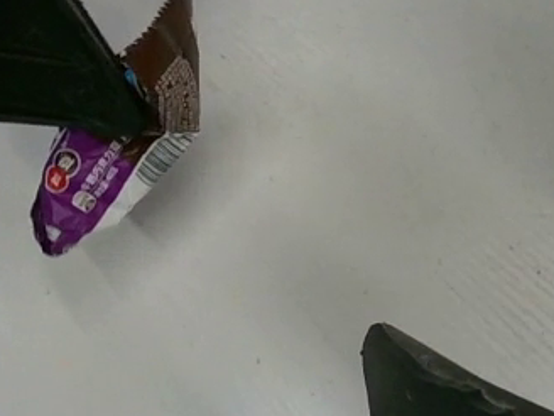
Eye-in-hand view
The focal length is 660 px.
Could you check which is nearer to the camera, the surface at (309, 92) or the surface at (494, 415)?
the surface at (494, 415)
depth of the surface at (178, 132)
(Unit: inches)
about 10.2 inches
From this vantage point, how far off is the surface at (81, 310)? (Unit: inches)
about 13.3 inches
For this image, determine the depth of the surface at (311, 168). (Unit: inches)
about 12.4 inches
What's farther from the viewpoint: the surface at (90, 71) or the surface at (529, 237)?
the surface at (529, 237)
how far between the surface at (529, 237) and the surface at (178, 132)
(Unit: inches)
about 5.8 inches
